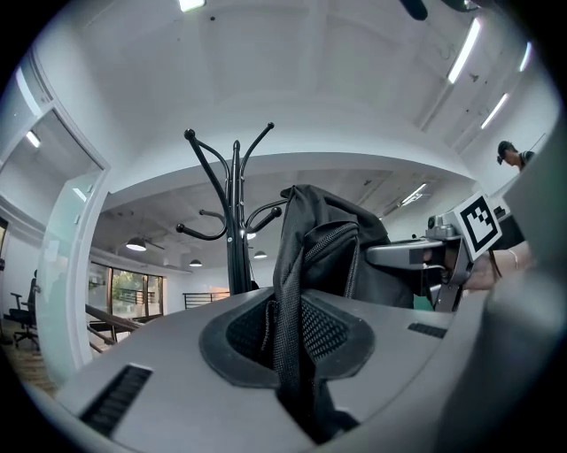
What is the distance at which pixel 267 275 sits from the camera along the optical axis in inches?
220.02

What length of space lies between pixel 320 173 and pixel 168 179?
322.5 cm

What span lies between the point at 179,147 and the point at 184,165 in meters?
0.352

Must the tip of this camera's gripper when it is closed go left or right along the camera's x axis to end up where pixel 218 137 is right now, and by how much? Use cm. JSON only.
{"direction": "left", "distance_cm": 62.8}

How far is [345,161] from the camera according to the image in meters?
1.132

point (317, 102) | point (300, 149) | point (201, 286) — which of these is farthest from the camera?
point (201, 286)

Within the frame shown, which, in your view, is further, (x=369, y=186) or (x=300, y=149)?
(x=369, y=186)

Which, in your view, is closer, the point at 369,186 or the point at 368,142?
the point at 368,142

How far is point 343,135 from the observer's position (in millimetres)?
1145

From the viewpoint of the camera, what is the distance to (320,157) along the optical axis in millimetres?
1061

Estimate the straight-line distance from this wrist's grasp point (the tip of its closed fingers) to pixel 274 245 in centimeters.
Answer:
574.5

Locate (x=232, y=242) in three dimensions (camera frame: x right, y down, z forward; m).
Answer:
(-0.111, 0.042, 0.287)

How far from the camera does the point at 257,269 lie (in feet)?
18.505

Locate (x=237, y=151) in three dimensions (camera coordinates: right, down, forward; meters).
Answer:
(-0.161, -0.262, 0.437)

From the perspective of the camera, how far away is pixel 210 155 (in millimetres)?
959

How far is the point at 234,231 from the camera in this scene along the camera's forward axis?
0.299 metres

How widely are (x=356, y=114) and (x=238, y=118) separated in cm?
149.0

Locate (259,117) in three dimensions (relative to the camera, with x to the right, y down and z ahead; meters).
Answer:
(-0.256, -1.176, 1.233)

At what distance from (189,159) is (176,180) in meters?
0.221

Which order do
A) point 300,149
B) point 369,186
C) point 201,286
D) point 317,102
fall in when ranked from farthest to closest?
point 201,286 > point 369,186 > point 317,102 > point 300,149

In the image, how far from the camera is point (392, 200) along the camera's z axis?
4519 millimetres

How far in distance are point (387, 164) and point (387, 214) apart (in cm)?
519.0

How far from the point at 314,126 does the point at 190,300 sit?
7.548 m

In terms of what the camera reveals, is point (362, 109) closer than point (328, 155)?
No

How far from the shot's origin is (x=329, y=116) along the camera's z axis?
49.45 inches

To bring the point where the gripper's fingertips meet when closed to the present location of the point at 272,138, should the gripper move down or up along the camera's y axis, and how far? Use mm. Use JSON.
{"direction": "up", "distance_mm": 806}

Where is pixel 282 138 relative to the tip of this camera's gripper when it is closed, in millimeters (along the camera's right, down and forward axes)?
(-11, -807, 951)
